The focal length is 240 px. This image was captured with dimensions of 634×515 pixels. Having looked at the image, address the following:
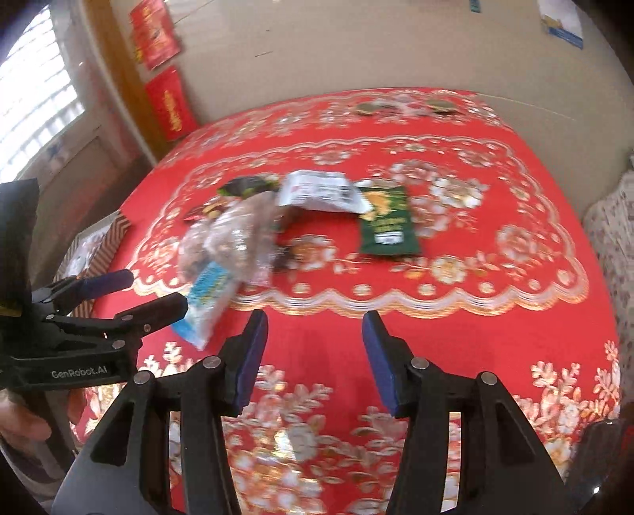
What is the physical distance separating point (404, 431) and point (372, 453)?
0.024 meters

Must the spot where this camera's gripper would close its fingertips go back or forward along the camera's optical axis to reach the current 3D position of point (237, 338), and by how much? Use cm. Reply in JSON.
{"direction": "back", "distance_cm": 3.7}

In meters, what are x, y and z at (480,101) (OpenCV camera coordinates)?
(0.383, -0.363, 0.373)

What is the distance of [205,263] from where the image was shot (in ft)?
0.711

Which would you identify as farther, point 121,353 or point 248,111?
point 248,111

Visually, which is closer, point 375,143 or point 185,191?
point 375,143

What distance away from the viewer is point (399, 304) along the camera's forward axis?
171mm

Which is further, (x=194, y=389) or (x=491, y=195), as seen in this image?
(x=491, y=195)

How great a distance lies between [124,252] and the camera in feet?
1.022

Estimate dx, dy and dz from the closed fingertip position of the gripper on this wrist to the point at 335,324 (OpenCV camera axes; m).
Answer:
(0.014, 0.011, 0.045)

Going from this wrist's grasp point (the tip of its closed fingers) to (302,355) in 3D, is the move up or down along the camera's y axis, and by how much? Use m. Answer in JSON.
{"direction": "down", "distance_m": 0.033}

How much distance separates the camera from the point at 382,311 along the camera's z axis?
17.1 centimetres

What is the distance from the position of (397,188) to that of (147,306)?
0.247m

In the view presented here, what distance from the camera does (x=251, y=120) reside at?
520mm

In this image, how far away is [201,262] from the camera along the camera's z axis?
0.216 meters

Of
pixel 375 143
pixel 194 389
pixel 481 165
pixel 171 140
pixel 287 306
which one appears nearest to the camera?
pixel 194 389

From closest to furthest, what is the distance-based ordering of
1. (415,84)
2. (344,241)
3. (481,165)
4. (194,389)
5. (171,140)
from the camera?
1. (194,389)
2. (344,241)
3. (481,165)
4. (415,84)
5. (171,140)

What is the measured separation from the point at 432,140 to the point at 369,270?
0.241m

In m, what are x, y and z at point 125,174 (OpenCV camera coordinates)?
(-0.643, -0.288, 0.610)

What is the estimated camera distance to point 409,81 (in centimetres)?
46.0

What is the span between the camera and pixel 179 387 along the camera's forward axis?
2.56 inches

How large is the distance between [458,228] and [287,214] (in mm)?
164

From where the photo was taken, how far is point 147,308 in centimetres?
11.7

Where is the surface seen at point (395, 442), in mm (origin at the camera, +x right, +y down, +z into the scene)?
(50, 113, 113)

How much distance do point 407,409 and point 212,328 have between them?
6.68 inches

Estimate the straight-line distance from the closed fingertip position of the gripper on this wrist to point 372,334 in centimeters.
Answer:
4.0

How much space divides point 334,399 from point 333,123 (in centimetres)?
41.8
